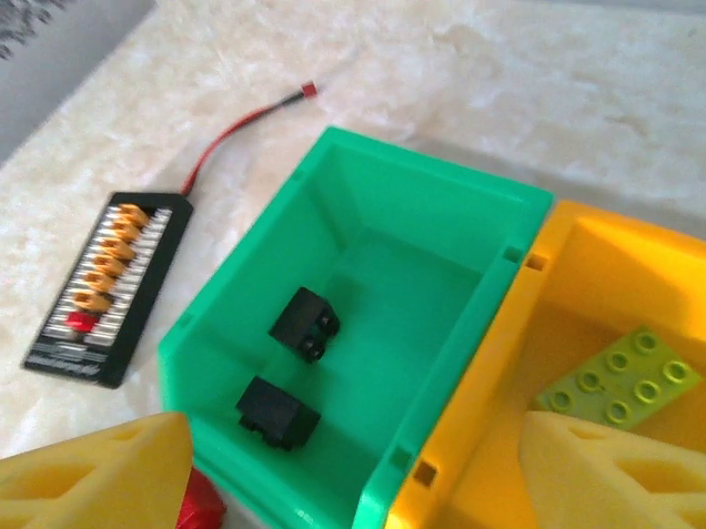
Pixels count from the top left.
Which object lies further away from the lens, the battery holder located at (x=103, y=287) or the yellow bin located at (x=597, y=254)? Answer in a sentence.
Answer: Comparing how far the battery holder located at (x=103, y=287) and the yellow bin located at (x=597, y=254) are from the camera, the farther is the battery holder.
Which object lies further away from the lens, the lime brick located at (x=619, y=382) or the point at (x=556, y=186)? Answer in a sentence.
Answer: Comparing how far the lime brick located at (x=619, y=382) and the point at (x=556, y=186) are from the camera, the farther is the point at (x=556, y=186).
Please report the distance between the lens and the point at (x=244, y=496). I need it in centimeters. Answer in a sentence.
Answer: Measured from the camera, the point at (x=244, y=496) is 19.7 centimeters away.
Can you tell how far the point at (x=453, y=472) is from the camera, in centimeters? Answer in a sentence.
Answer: Seen from the camera, the point at (x=453, y=472) lies at a depth of 15.2 centimeters.
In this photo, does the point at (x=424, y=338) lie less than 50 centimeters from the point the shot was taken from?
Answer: Yes
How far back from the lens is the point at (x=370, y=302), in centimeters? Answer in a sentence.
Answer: In this image, the depth of the point at (x=370, y=302) is roughly 26.3 centimeters.
